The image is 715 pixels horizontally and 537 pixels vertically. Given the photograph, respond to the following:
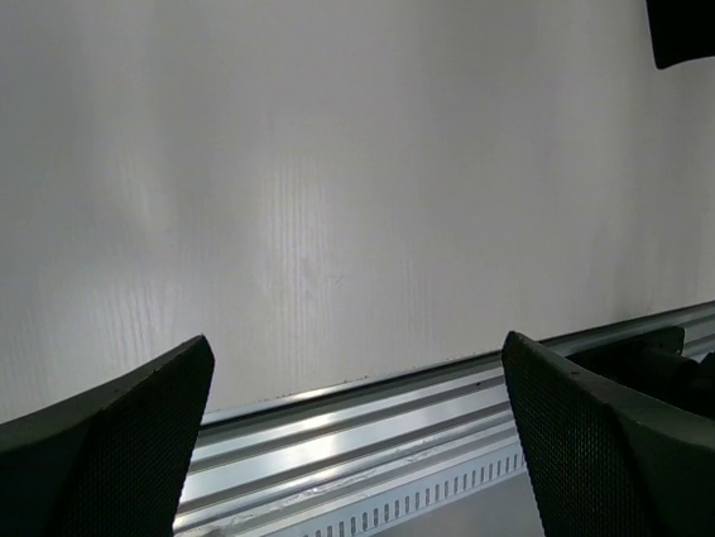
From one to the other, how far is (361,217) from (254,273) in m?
0.092

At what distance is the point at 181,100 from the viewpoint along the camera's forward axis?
303 millimetres

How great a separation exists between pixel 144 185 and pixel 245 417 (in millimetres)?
177

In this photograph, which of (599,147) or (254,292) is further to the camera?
(599,147)

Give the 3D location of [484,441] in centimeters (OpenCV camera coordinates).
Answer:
(12.6, 17.2, 48.2)

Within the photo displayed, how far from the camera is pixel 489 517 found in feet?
1.656

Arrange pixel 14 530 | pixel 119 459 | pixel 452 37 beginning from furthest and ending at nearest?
pixel 452 37 → pixel 119 459 → pixel 14 530

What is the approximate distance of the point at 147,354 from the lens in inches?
12.48

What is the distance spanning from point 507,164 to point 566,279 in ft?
0.483

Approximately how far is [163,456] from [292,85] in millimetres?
277

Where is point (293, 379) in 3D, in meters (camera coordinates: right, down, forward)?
(-0.048, 0.084, 0.371)

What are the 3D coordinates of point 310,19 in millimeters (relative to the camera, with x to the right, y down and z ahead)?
(-32, -166, 333)

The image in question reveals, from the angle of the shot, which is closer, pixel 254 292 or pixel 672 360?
pixel 254 292

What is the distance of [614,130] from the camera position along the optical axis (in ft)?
1.645

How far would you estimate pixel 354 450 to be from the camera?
1.338 ft

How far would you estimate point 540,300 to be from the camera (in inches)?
19.25

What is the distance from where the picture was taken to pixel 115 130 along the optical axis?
0.289 metres

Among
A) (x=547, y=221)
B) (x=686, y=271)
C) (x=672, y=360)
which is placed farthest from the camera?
(x=686, y=271)

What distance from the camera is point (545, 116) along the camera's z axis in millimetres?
451

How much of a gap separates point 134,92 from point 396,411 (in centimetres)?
30.9

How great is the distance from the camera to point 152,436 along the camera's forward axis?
106 mm

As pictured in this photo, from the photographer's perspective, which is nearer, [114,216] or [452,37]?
[114,216]

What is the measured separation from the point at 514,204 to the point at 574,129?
3.95 inches
